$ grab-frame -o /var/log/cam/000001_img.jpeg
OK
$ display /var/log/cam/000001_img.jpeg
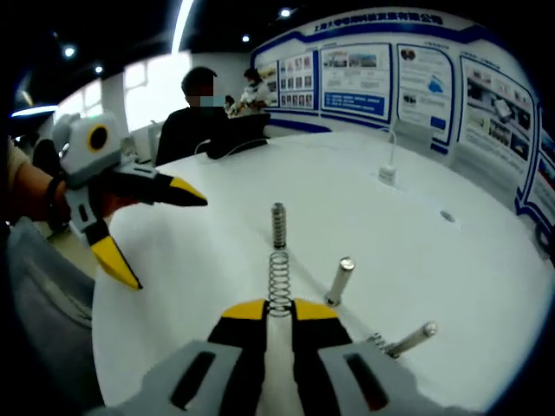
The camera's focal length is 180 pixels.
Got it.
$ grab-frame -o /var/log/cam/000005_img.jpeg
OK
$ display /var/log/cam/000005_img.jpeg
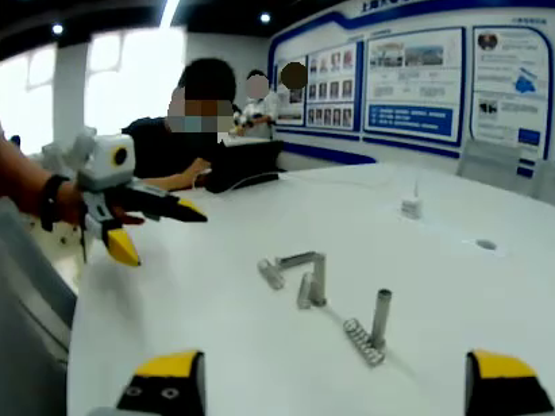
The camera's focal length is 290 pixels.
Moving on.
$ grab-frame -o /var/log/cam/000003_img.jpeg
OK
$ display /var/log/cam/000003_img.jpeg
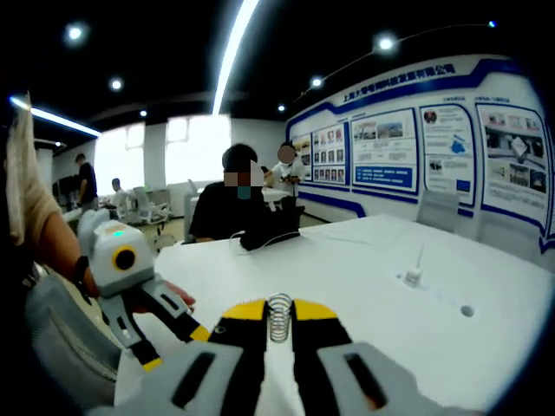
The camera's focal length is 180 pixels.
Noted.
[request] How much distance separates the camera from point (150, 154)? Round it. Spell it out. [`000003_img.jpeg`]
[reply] three hundred fifty-two centimetres
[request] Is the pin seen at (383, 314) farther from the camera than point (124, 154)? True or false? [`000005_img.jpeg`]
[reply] false
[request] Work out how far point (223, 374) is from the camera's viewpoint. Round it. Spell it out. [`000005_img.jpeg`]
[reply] twenty centimetres
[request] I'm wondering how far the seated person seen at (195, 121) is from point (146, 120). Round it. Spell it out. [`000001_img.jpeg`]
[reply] three hundred seventy-six centimetres
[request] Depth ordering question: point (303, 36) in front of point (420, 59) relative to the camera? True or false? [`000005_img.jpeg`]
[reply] false
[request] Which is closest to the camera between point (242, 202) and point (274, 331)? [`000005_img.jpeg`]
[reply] point (274, 331)
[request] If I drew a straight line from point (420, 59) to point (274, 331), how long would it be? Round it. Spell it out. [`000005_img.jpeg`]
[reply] two hundred sixty-five centimetres
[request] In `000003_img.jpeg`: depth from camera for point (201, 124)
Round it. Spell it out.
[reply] three hundred eighty-eight centimetres
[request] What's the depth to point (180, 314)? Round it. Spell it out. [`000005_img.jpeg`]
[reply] twenty-seven centimetres
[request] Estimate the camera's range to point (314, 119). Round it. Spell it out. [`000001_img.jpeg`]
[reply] two hundred sixty-six centimetres
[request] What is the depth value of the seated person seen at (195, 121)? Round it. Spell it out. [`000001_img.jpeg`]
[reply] seventy-eight centimetres
